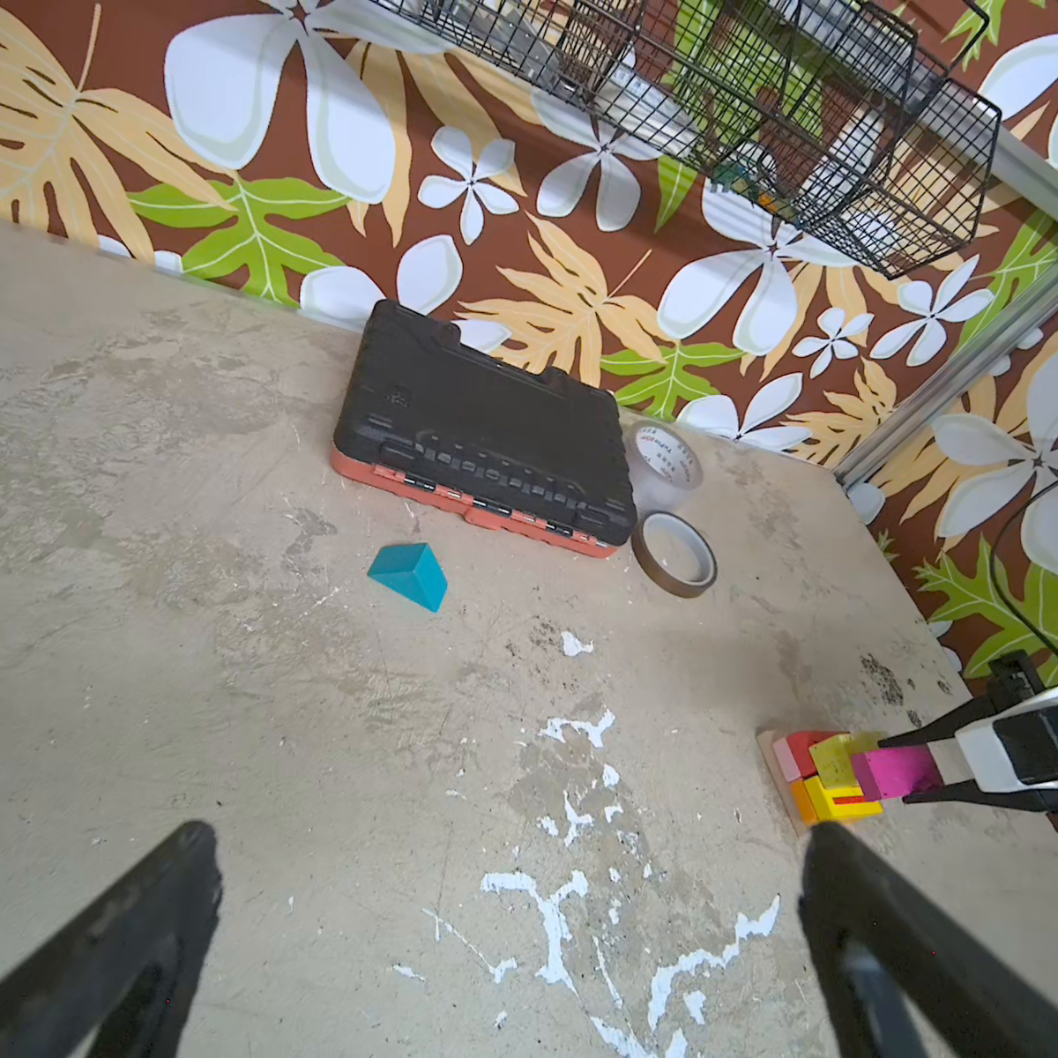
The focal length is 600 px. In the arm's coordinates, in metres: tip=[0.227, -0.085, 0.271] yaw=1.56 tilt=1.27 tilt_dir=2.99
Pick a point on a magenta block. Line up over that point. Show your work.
Magenta block: pixel (894, 772)
Going straight down, the gripper lands at: (258, 1048)
Error right in the picture ≈ 0.365 m
Error up in the picture ≈ 0.136 m
Picture right, in the arm's axes = (cos(yaw), sin(yaw)) = (cos(1.56), sin(1.56)) = (0.011, 1.000)
Picture up, in the arm's axes = (-sin(yaw), cos(yaw)) = (-1.000, 0.011)
Move = error right · picture right + error up · picture up = 0.365 · (0.011, 1.000) + 0.136 · (-1.000, 0.011) = (-0.132, 0.366) m
Target = tip + move = (0.227, -0.085) + (-0.132, 0.366) = (0.095, 0.281) m
Distance to move = √((-0.132)² + 0.366²) = 0.389 m
Lined up to begin with (within 0.02 m)? 0.389 ≥ 0.02, so no
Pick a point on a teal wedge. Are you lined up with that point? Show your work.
Teal wedge: pixel (409, 576)
Going straight down, the gripper lands at: (258, 1048)
Error right in the picture ≈ 0.033 m
Error up in the picture ≈ 0.243 m
Picture right, in the arm's axes = (cos(yaw), sin(yaw)) = (cos(1.56), sin(1.56)) = (0.011, 1.000)
Picture up, in the arm's axes = (-sin(yaw), cos(yaw)) = (-1.000, 0.011)
Move = error right · picture right + error up · picture up = 0.033 · (0.011, 1.000) + 0.243 · (-1.000, 0.011) = (-0.243, 0.036) m
Target = tip + move = (0.227, -0.085) + (-0.243, 0.036) = (-0.016, -0.049) m
Distance to move = √((-0.243)² + 0.036²) = 0.246 m
Lined up (within 0.02 m)? 0.246 ≥ 0.02, so no
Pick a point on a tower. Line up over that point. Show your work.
Tower: pixel (823, 790)
Going straight down, the gripper lands at: (258, 1048)
Error right in the picture ≈ 0.360 m
Error up in the picture ≈ 0.145 m
Picture right, in the arm's axes = (cos(yaw), sin(yaw)) = (cos(1.56), sin(1.56)) = (0.011, 1.000)
Picture up, in the arm's axes = (-sin(yaw), cos(yaw)) = (-1.000, 0.011)
Move = error right · picture right + error up · picture up = 0.360 · (0.011, 1.000) + 0.145 · (-1.000, 0.011) = (-0.141, 0.362) m
Target = tip + move = (0.227, -0.085) + (-0.141, 0.362) = (0.086, 0.277) m
Distance to move = √((-0.141)² + 0.362²) = 0.388 m
Lined up to begin with (within 0.02 m)? 0.388 ≥ 0.02, so no
